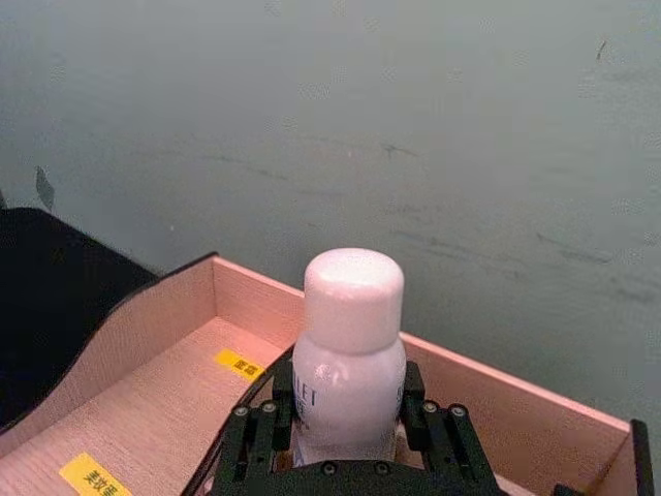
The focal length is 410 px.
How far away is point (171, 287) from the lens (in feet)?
0.917

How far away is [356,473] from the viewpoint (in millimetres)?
102

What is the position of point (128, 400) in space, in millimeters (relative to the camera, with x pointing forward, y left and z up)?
(250, 123, -95)

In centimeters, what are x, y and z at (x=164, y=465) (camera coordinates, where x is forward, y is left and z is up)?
(21.4, 8.6, -11.6)

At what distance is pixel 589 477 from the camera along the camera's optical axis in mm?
202

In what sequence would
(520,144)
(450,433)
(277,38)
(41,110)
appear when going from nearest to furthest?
(450,433), (520,144), (277,38), (41,110)

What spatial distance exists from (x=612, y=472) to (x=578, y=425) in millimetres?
23

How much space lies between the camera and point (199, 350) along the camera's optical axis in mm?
293

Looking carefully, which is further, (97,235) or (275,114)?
(97,235)

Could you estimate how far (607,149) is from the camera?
21.1 cm

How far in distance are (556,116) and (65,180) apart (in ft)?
2.149

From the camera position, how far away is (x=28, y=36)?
517 millimetres

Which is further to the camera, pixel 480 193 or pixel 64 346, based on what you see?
pixel 64 346

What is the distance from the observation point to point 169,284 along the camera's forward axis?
278mm

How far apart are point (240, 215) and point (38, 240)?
406 mm

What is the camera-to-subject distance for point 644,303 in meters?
0.227

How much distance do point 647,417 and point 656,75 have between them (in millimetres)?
199

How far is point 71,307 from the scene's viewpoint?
467mm

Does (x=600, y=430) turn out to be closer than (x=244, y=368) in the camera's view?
Yes

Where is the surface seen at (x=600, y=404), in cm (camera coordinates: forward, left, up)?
(26.2, -17.8, -10.2)

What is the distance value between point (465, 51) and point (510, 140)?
0.058 meters

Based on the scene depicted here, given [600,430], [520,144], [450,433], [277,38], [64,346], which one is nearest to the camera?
[450,433]

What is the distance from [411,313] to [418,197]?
0.315ft
